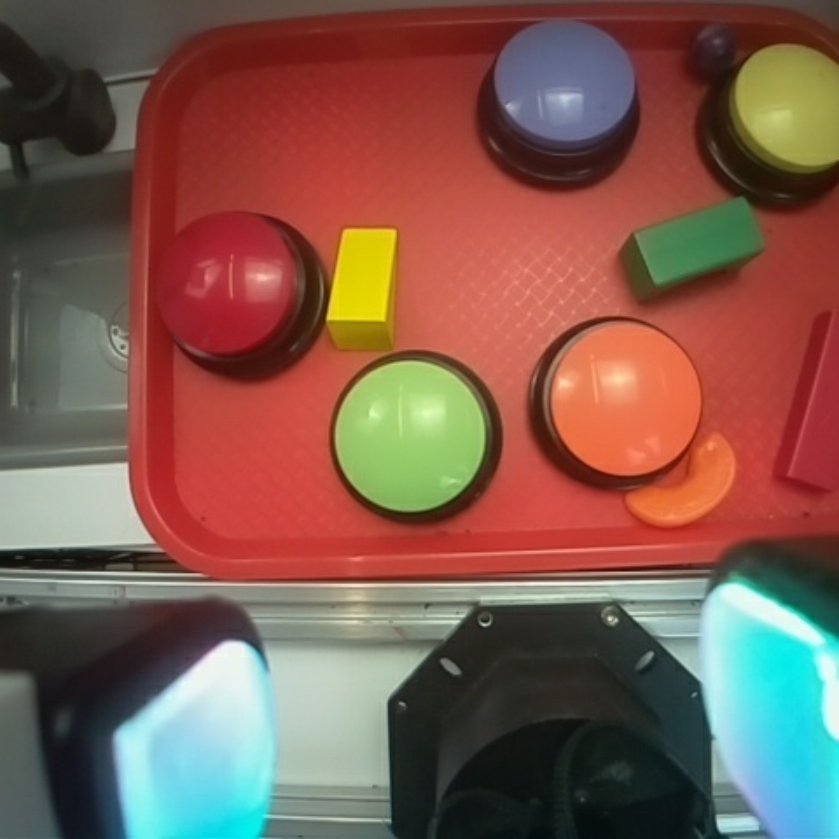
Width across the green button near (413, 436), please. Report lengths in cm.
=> 8.0 cm.
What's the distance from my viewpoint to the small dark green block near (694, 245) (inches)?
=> 10.8 in.
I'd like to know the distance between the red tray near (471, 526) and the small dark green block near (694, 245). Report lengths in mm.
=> 177 mm.
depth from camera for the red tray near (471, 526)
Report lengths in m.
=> 0.295 m.
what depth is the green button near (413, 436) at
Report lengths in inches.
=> 10.5 in.
